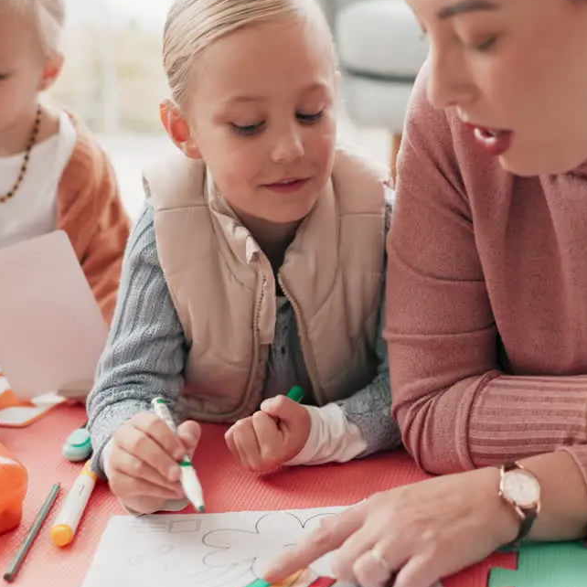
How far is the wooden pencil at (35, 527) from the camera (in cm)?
106.9
